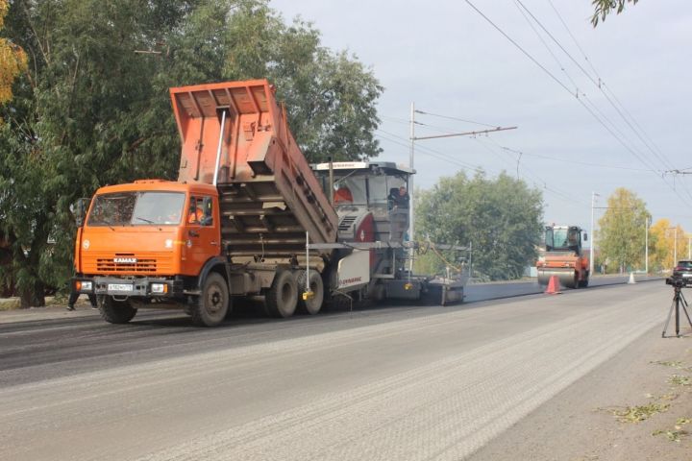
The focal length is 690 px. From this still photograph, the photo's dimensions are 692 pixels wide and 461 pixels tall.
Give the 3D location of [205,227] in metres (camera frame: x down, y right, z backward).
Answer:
(-0.06, -2.52, -12.31)

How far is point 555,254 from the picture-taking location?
32938 mm

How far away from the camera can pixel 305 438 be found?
17.2 feet

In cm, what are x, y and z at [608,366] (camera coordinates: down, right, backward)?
(177, 341, -891)

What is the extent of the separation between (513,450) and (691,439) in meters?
1.52

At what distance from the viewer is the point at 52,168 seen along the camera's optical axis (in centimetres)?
1684

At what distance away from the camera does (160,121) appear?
18.4 m

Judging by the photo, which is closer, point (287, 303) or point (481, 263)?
point (287, 303)

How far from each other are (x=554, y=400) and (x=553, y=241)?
28213mm

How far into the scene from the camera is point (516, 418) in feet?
19.7

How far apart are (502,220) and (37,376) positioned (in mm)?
59188

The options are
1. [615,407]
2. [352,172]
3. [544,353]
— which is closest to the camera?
[615,407]

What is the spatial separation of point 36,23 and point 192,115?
7.33 metres

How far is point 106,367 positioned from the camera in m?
8.19

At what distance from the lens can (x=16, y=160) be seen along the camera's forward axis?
1678cm

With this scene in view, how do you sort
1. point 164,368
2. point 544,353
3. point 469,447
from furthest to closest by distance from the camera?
point 544,353, point 164,368, point 469,447

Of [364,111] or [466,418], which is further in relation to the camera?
[364,111]

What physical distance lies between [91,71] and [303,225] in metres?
7.48

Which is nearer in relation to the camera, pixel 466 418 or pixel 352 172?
pixel 466 418

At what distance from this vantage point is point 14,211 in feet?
55.1

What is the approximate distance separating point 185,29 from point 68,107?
5477 millimetres

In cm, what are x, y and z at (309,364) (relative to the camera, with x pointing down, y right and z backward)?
(169, -45, -866)

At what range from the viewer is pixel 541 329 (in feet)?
42.5
